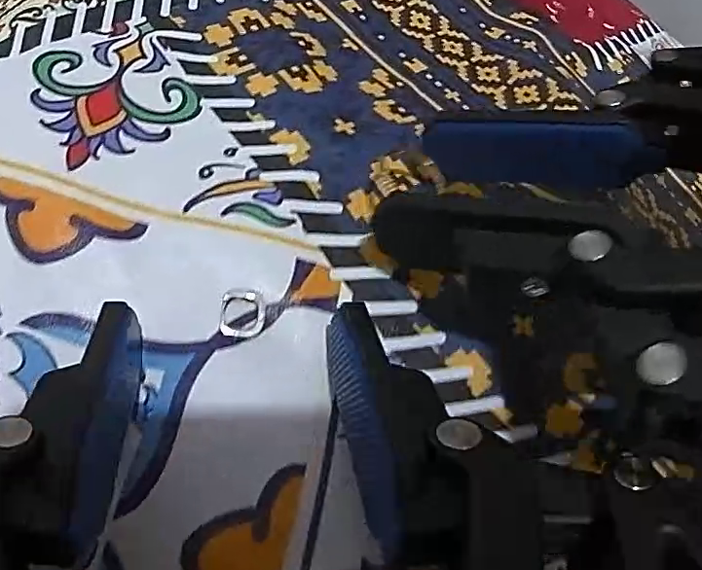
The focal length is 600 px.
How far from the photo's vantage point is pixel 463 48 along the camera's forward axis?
213mm

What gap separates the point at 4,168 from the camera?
0.126 meters

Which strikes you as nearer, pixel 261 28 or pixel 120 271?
pixel 120 271

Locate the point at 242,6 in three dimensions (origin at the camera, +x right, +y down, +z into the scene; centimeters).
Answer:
(-3.4, -9.1, 17.8)

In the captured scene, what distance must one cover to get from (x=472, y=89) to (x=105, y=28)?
0.124 meters

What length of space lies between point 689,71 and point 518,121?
5.3 cm

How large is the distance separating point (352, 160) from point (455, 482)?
0.099 metres

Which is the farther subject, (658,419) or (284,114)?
(284,114)

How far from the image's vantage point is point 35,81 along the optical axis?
5.44 inches

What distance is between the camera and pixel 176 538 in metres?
0.102

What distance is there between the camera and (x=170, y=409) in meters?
0.115

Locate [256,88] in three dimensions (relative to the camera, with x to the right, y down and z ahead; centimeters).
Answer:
(-2.6, -5.5, 16.0)

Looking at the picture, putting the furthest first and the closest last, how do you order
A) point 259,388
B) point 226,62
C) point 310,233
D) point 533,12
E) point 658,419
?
point 533,12
point 226,62
point 310,233
point 259,388
point 658,419

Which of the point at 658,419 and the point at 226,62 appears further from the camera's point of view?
the point at 226,62

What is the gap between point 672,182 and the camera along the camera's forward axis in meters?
0.195

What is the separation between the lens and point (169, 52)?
158 millimetres

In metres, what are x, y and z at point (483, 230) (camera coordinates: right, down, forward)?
(0.026, -0.010, 0.116)

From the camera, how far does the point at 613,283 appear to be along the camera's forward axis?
0.092 meters

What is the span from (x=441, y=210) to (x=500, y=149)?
0.032 metres

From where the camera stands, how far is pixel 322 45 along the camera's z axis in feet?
0.611

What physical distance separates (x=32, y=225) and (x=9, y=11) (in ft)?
0.265

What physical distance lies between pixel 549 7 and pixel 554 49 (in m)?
0.039

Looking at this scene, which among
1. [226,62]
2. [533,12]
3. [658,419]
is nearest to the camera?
[658,419]
